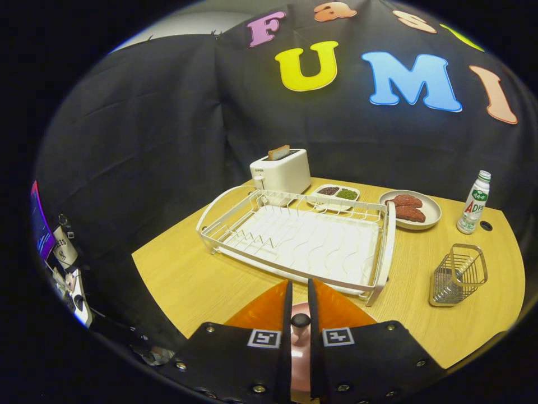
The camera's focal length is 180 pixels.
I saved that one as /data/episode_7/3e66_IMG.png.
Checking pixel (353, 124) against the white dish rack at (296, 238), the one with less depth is the white dish rack at (296, 238).
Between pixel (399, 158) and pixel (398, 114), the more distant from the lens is pixel (399, 158).
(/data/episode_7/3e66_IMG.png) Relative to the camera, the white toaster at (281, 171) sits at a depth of 534 mm.
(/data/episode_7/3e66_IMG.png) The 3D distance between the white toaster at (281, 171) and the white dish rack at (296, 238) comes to 232 mm.
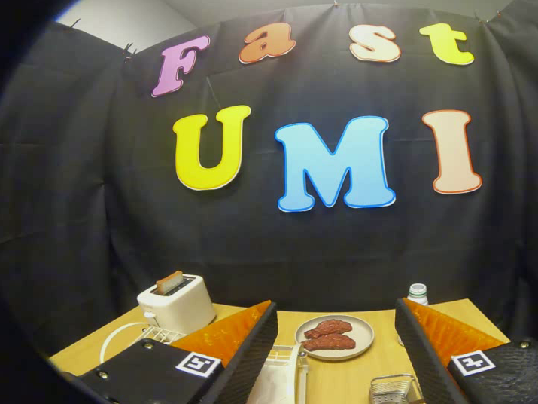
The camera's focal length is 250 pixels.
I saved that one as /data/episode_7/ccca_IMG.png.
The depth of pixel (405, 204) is 613 mm.
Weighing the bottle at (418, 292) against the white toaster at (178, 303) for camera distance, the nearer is the bottle.
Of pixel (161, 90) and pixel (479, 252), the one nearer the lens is pixel (479, 252).
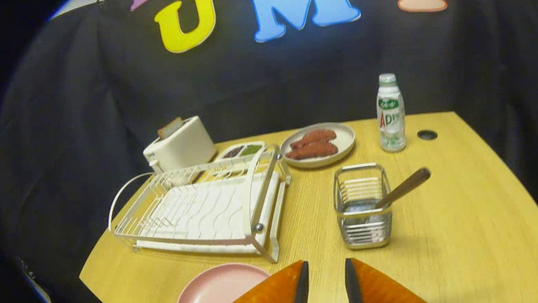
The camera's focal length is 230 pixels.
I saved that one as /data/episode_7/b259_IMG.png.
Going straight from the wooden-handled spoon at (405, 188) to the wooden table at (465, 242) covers 155 mm.
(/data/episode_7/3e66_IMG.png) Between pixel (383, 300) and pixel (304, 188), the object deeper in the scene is pixel (304, 188).
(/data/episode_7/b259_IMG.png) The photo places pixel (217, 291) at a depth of 271 mm.
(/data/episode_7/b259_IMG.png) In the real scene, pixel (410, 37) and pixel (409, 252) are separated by 653 mm, point to point.
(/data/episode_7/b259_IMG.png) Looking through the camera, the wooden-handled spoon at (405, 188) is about 191 mm away.
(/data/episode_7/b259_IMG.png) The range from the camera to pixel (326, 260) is 271 mm.
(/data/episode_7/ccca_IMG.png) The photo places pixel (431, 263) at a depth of 587 mm.
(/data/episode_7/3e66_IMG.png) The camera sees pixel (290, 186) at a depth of 584 mm.
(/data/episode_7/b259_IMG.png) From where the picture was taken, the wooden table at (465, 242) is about 191 mm away.
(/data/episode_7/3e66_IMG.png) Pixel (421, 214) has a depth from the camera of 376 mm.
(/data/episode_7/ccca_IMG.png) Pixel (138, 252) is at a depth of 910 mm.
